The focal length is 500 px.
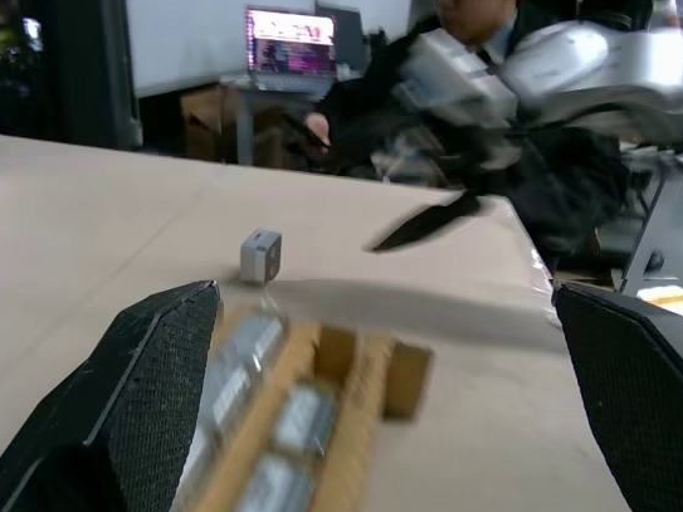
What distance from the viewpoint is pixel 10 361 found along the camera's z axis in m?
0.299

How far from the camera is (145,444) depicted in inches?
2.63

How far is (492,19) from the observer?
93.5cm

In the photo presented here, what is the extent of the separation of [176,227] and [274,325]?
25.2 centimetres

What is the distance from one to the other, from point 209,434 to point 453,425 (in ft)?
0.475

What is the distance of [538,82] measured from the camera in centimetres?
29.0

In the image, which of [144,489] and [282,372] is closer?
[144,489]

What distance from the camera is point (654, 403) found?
70mm

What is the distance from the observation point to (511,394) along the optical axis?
314 millimetres

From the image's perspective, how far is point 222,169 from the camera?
668mm

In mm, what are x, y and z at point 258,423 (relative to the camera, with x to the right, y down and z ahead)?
(-39, 78, 231)

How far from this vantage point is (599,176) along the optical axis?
0.877m

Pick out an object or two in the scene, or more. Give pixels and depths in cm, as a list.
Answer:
- person (479, 6): 92.3 cm

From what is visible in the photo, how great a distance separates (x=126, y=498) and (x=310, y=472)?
0.519 ft

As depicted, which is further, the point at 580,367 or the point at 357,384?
the point at 357,384

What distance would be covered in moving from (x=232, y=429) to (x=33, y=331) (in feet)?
0.626

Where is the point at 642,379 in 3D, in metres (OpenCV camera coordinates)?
(0.045, 0.018, 0.073)

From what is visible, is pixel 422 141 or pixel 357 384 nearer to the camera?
pixel 357 384
